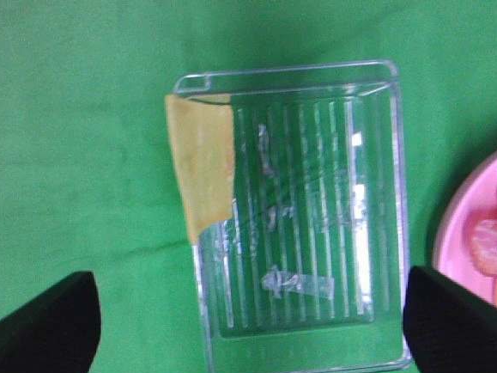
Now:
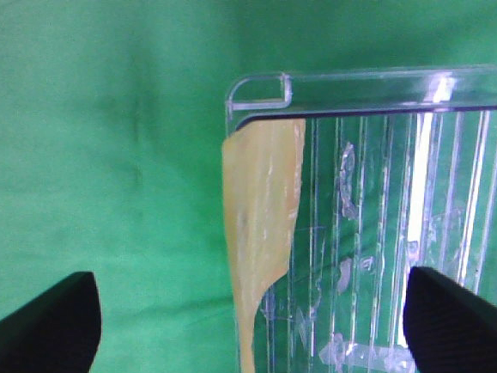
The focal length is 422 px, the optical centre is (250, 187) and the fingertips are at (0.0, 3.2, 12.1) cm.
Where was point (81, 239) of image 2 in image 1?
[88, 198]
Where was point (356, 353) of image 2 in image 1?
[289, 281]
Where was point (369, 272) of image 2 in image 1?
[289, 217]
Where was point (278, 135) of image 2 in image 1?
[212, 115]
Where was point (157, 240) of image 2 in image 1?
[140, 198]
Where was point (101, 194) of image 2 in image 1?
[101, 166]
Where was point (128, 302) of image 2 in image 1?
[121, 245]
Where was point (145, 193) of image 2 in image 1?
[131, 165]
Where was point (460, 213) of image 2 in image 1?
[345, 172]
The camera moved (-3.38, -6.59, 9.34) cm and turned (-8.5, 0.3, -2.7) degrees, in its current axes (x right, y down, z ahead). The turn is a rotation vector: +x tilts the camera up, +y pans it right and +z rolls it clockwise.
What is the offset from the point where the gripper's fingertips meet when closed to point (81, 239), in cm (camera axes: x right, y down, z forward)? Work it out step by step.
Same point in image 1: (88, 198)
Lens distortion: small
Corrected for the turn = (88, 198) rotated by (8.5, -0.3, 2.7) degrees = (85, 127)
Shift in y = 127 − 239 = -112 px
Pixels from centre = 127 − 187 = -60 px
Depth = (focal length × move down − pixels from centre × move ahead) / shift = (422 × (-6.59) − (-60) × 9.34) / (-112) = (-2780.98 − (-560.4)) / (-112) = -2220.58 / (-112) = 19.8 cm
Right of the camera = (x − centre x) × depth / focal length = (81 − 250) × 19.8 / 422 = -7.9 cm
Down from the camera = (y − centre y) × depth / focal length = (239 − 187) × 19.8 / 422 = 2.4 cm
From the fingertips = (right, down, depth) − fingertips = (-7.9, 2.4, 19.8) − (0.0, 3.2, 12.1) = (-7.9, -0.8, 7.7) cm
If I closed now, would that point be between the fingertips? no
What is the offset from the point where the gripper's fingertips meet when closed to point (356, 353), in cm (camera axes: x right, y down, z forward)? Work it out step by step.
Same point in image 1: (289, 281)
Lens distortion: small
Corrected for the turn = (289, 281) rotated by (8.5, -0.3, 2.7) degrees = (283, 219)
Shift in y = 219 − 353 = -134 px
Pixels from centre = 219 − 187 = 32 px
Depth = (focal length × move down − pixels from centre × move ahead) / shift = (422 × (-6.59) − 32 × 9.34) / (-134) = (-2780.98 − 298.88) / (-134) = -3079.86 / (-134) = 23.0 cm
Right of the camera = (x − centre x) × depth / focal length = (356 − 250) × 23.0 / 422 = 5.8 cm
Down from the camera = (y − centre y) × depth / focal length = (353 − 187) × 23.0 / 422 = 9.0 cm
From the fingertips = (right, down, depth) − fingertips = (5.8, 9.0, 23.0) − (0.0, 3.2, 12.1) = (5.8, 5.8, 10.9) cm
If I closed now, would that point be between the fingertips? no
